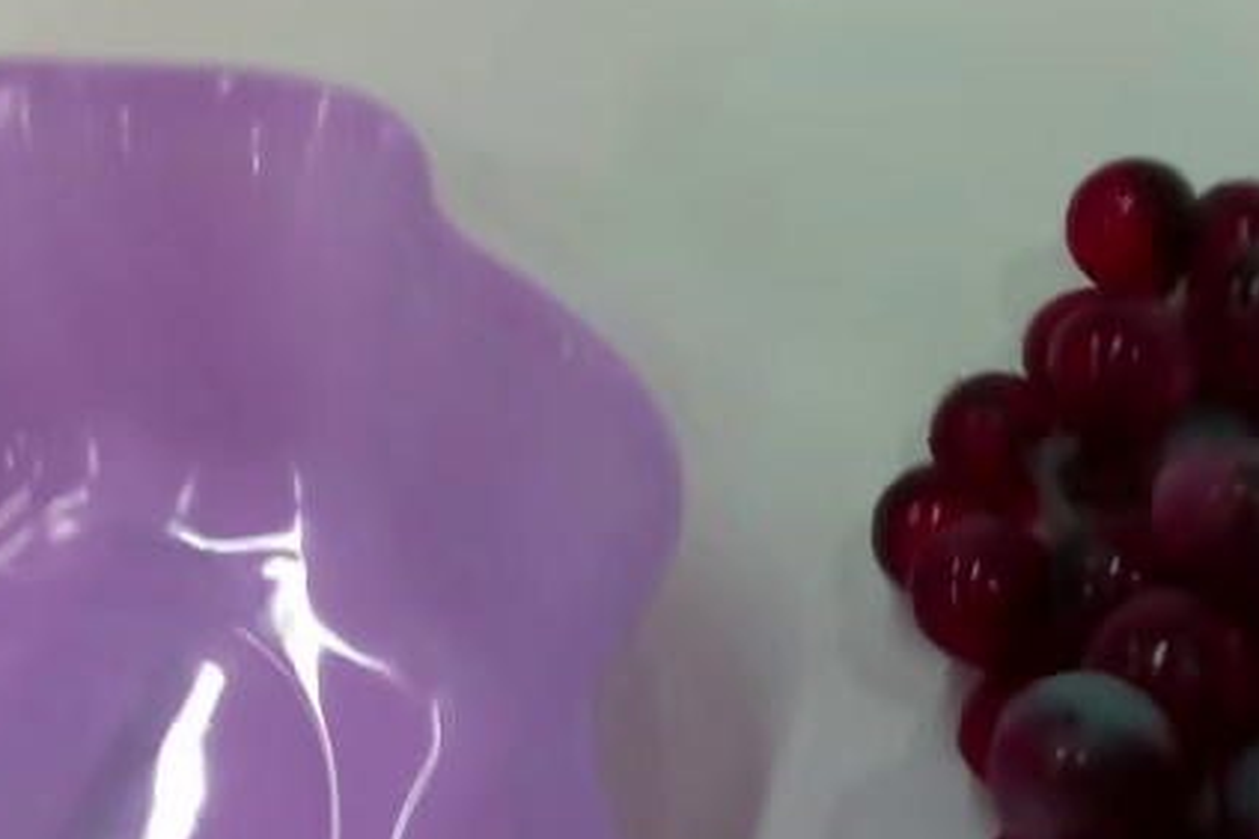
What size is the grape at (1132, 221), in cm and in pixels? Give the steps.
True size ~ 1.9 cm
Endpoints: (1132, 159), (1132, 293)
Size in the image = 293 - 159 = 134 px
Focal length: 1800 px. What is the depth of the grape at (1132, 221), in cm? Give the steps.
Distance = focal length * true size / size in the image = 1800 * 1.9 / 134 = 25.5 cm
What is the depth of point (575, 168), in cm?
30.7
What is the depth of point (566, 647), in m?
0.226
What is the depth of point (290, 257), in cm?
25.9
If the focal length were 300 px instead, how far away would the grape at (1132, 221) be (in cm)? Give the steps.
Distance = focal length * true size / size in the image = 300 * 1.9 / 134 = 4.3 cm
